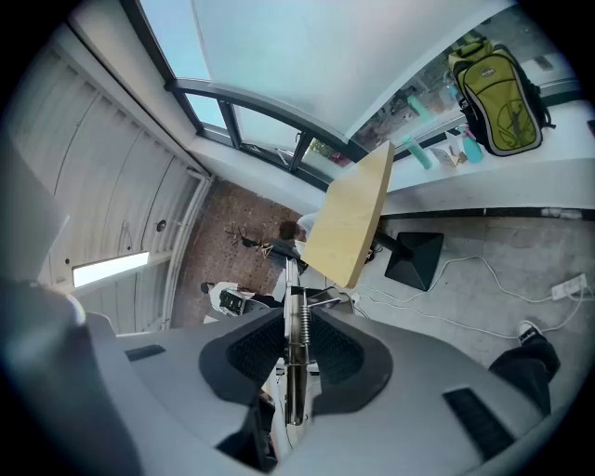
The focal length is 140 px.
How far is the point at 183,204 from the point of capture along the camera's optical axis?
2.48 meters

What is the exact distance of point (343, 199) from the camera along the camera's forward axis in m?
0.71

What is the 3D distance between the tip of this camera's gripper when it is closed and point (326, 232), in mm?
681

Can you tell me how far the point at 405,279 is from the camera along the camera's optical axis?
2.929 ft

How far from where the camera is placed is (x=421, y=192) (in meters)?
0.70

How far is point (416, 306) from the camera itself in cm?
73.4

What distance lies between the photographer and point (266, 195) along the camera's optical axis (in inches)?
109.05

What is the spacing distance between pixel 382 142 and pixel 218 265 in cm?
336.8

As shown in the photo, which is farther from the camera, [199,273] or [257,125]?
[199,273]

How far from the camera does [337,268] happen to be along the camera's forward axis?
51.9cm

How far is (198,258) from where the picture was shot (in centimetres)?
269.7

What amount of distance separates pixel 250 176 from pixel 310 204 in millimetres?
984

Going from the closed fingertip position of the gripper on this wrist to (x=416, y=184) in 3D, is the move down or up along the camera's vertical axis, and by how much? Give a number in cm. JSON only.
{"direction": "up", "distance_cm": 37.6}

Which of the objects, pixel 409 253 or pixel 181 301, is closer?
pixel 409 253

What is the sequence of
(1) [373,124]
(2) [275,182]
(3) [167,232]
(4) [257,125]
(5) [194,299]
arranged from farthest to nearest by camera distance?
(5) [194,299] > (3) [167,232] > (2) [275,182] > (4) [257,125] > (1) [373,124]

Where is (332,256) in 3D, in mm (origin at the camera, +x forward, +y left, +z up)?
(599, -144, -77)

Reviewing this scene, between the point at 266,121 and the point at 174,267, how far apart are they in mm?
3047

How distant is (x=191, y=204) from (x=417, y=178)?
3.18 m

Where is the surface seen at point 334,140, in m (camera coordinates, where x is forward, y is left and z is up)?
(1.001, -0.287, 0.797)

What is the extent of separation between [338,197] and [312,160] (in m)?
1.32

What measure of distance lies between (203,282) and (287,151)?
3.11 meters

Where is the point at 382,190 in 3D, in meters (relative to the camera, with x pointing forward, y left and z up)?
(0.444, -0.296, 0.171)

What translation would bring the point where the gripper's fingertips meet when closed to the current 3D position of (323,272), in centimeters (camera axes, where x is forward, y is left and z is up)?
(50.3, -11.7, -10.0)

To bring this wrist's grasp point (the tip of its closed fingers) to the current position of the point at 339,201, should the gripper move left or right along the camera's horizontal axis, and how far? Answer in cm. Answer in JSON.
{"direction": "right", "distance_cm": 23.3}

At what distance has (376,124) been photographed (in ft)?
2.53

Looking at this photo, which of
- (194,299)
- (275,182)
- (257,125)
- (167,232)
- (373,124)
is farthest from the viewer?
(194,299)

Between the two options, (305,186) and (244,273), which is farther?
(244,273)
